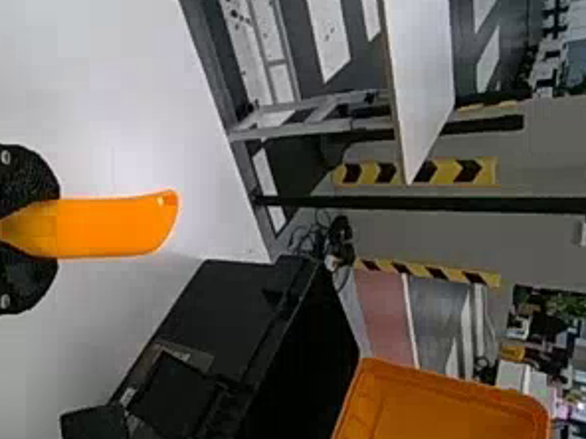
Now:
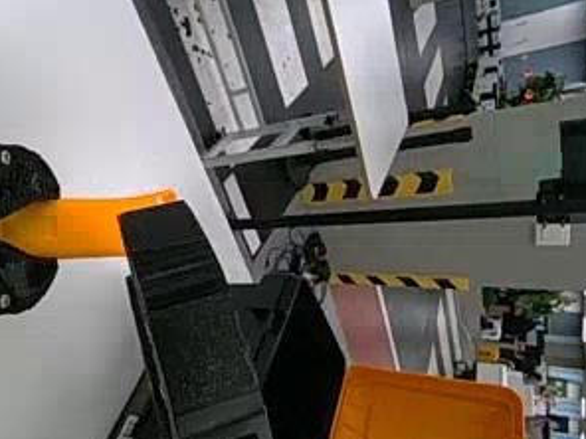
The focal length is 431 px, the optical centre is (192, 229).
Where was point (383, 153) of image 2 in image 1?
[422, 138]
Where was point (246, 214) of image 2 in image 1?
[273, 191]
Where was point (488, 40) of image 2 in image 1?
[553, 21]
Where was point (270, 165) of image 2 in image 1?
[303, 141]
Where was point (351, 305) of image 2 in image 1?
[373, 291]
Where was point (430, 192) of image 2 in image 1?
[469, 182]
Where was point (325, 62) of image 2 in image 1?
[371, 35]
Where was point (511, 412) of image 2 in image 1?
[533, 422]
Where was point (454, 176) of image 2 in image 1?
[498, 167]
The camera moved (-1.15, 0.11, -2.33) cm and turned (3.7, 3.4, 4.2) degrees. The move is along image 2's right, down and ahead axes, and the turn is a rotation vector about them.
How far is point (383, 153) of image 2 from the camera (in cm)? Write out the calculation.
In image 1: (422, 138)
Lens distortion: small
Corrected for the turn = (422, 138) rotated by (-3.7, -3.4, -4.2) degrees = (382, 154)
Parallax in x = 382 - 383 = -1 px, too small to triangulate
Depth ~ 126.4 cm
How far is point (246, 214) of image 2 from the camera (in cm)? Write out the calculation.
In image 1: (273, 191)
Lens distortion: small
Corrected for the turn = (273, 191) rotated by (-3.7, -3.4, -4.2) degrees = (245, 214)
Parallax in x = 245 - 246 = -1 px, too small to triangulate
Depth ~ 206.6 cm
